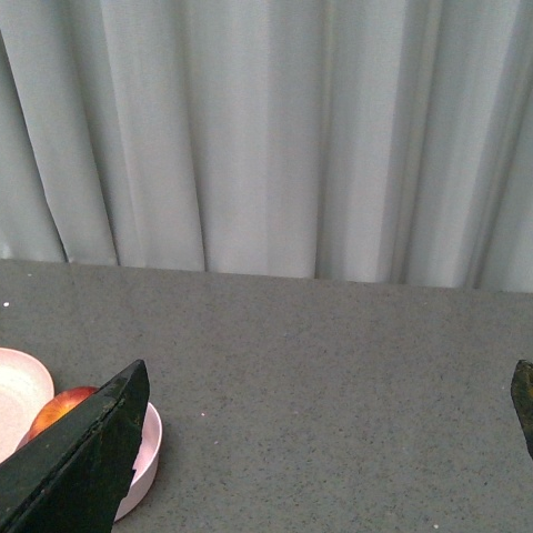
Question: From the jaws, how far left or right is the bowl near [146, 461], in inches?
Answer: Left 5.1 inches

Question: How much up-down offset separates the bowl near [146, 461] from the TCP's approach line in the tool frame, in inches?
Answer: Down 10.3 inches

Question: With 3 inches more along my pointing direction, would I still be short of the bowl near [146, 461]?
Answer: Yep

